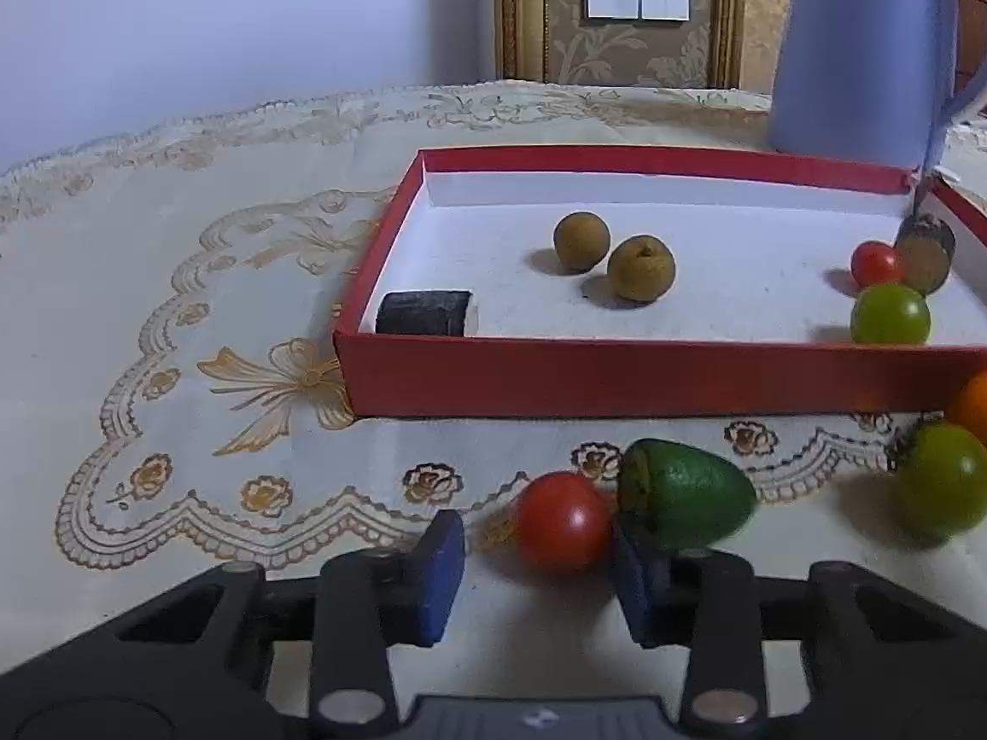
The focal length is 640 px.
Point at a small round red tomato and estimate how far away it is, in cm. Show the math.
Position in the image: (562, 520)
Edge pixels: (561, 471), (561, 574)
Apparent span = 574 − 471 = 103 px
Physical span ≈ 2.6 cm
Depth = focal length × physical span / apparent span = 640 × 2.6 / 103 = 16.2 cm
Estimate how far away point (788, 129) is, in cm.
45.5
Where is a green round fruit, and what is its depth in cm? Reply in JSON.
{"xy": [946, 480], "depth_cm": 14.9}
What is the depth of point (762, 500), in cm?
18.2
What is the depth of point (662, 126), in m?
0.494
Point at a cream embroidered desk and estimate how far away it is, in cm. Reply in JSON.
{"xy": [131, 377], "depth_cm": 22.5}
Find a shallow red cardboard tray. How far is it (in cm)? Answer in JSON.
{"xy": [643, 377], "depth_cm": 19.8}
